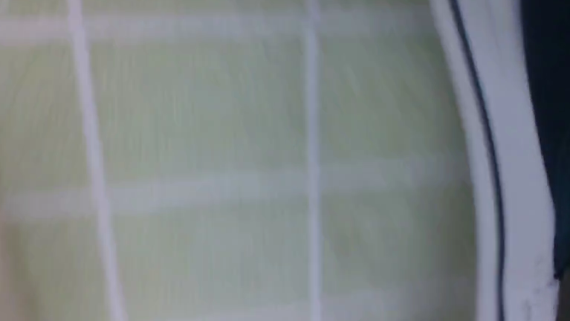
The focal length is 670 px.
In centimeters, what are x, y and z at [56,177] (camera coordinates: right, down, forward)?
(-4.8, 0.4, 14.8)

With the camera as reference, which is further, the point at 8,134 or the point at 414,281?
the point at 414,281

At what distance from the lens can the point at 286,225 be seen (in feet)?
0.533

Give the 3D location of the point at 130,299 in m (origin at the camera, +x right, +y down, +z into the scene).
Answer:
(-0.036, 0.032, 0.161)

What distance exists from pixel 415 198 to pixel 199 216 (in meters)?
0.053

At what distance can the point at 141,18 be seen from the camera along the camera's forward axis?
0.460ft

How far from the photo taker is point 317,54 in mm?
150

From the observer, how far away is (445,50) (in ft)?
0.489

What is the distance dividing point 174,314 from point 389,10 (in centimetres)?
8.8

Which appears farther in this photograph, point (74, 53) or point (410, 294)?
point (410, 294)

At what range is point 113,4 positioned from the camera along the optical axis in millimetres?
138

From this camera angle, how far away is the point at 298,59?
0.490ft

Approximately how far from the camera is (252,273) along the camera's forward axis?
0.165 meters

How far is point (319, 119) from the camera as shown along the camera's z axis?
155 millimetres

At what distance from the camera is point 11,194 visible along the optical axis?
0.148 metres

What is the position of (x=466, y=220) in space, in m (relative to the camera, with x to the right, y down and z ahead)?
(0.047, 0.016, 0.172)

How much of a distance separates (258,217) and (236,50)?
4.0cm

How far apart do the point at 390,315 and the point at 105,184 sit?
0.080 metres

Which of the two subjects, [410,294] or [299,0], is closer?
[299,0]

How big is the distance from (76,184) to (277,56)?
5.1 cm

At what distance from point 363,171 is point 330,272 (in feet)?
0.091
